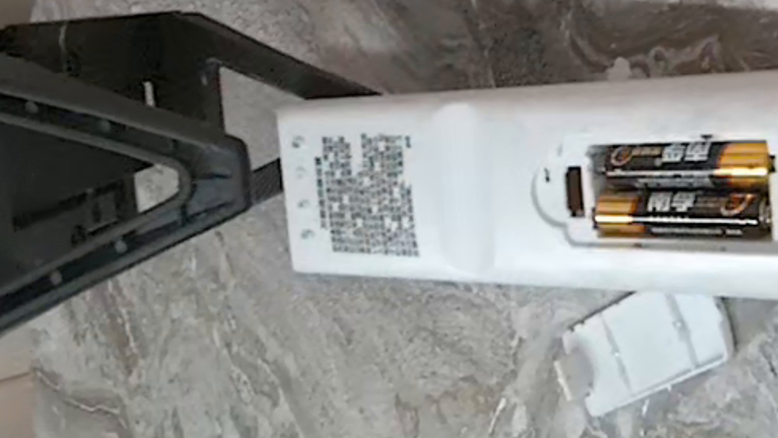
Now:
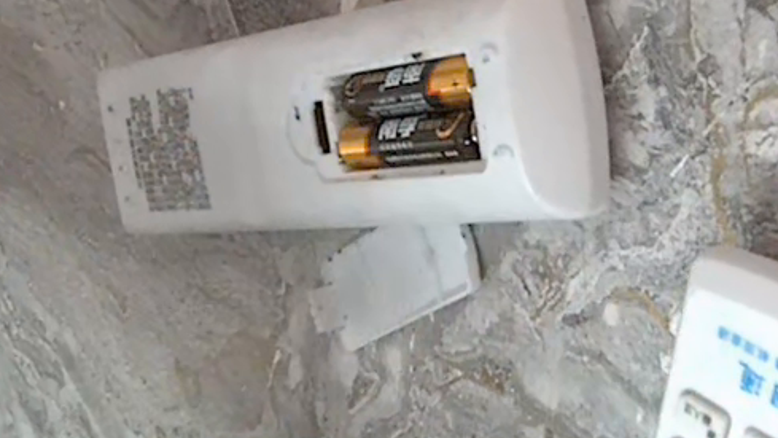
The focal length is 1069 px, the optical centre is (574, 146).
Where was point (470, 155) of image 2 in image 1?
[757, 236]
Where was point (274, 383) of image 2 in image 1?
[495, 428]
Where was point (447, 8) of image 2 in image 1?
[751, 96]
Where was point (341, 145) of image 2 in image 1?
[597, 211]
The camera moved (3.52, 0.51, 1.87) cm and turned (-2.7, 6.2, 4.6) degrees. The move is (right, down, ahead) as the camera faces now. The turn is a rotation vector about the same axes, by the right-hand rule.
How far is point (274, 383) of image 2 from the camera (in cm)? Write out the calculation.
Same point in image 1: (495, 428)
Lens distortion: small, but non-square pixels can throw off triangulation
Estimated depth ≈ 32.6 cm
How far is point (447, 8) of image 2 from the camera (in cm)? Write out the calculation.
Same point in image 1: (751, 96)
Lens distortion: small, but non-square pixels can throw off triangulation
Estimated depth ≈ 22.9 cm
